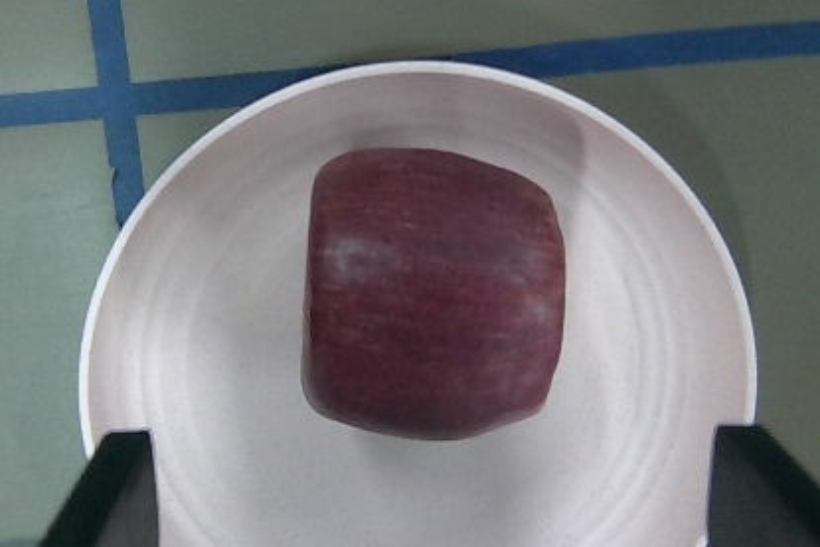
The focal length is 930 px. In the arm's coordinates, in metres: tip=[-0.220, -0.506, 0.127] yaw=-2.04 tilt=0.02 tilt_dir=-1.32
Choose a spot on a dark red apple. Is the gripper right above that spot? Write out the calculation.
Dark red apple: at (437, 269)
Spot straight below the gripper: (415, 350)
Gap right in the picture ≈ 0.005 m
Gap up in the picture ≈ 0.019 m
Picture right, in the arm's axes = (cos(yaw), sin(yaw)) = (cos(-2.04), sin(-2.04)) = (-0.452, -0.892)
Picture up, in the arm's axes = (-sin(yaw), cos(yaw)) = (0.892, -0.452)
Move = gap right × picture right + gap up × picture up = 0.005 × (-0.452, -0.892) + 0.019 × (0.892, -0.452) = (0.015, -0.013) m
New position = tip + move = (-0.220, -0.506) + (0.015, -0.013) = (-0.205, -0.519) m
Length of the move = √(0.015² + (-0.013)²) = 0.01985 m
Lined up (within 0.02 m)? 0.01985 < 0.02, so yes
